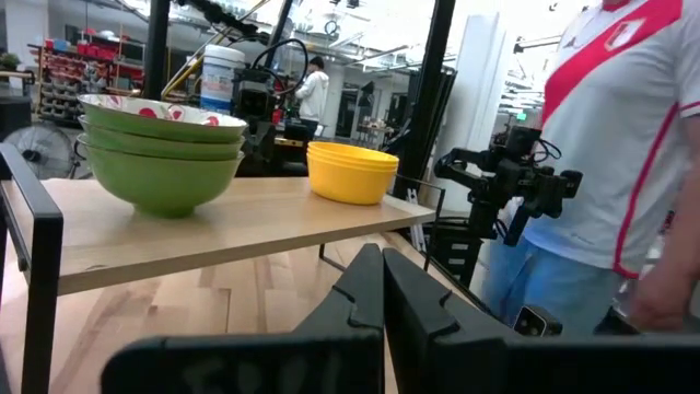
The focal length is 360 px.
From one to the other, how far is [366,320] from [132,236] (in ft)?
0.801

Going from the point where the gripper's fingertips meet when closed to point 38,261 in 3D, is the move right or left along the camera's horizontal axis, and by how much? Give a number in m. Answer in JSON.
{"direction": "left", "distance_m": 0.171}

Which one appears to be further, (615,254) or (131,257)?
(615,254)

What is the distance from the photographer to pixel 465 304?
0.227ft

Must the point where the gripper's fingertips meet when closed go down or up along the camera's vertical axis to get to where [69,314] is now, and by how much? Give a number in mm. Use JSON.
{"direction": "down", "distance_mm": 86}

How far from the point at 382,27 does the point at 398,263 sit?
13.995 feet

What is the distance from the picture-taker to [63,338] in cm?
29.6

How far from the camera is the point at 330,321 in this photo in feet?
0.205

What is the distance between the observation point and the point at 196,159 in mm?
267

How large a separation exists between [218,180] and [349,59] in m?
4.079

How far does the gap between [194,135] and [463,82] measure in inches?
121.59

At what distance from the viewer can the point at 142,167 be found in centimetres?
25.4

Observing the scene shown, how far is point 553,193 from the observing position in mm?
576

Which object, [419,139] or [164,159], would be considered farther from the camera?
[419,139]

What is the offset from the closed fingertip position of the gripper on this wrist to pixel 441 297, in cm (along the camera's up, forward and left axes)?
(-0.1, -3.7, -0.8)

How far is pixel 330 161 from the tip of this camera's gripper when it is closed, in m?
0.342

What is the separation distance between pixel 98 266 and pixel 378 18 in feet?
13.806

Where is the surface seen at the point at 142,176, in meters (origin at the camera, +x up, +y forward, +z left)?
(0.018, 0.257, 0.154)

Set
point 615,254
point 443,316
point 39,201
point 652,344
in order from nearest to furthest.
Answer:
point 652,344
point 443,316
point 39,201
point 615,254

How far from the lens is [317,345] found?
0.117 ft

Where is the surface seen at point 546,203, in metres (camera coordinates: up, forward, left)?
(-0.004, 0.580, -0.318)

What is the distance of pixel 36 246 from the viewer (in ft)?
0.582

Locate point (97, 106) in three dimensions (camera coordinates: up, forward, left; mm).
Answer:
(64, 238, 174)

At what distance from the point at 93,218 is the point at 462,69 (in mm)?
3151

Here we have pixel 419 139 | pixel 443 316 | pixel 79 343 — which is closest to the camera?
pixel 443 316

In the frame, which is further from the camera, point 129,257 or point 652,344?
point 129,257

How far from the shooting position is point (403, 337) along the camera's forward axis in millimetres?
78
